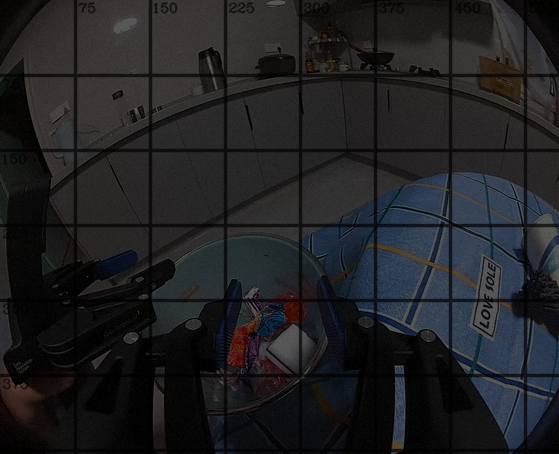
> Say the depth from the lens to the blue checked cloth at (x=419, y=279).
around 16.0 cm
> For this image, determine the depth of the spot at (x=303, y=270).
around 25.8 cm
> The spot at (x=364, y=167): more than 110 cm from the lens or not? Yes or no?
yes
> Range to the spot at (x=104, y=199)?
around 82.1 cm
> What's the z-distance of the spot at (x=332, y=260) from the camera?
around 33.5 cm
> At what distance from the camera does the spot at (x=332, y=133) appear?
around 151.3 cm
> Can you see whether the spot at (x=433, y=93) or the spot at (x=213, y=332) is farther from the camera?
the spot at (x=433, y=93)
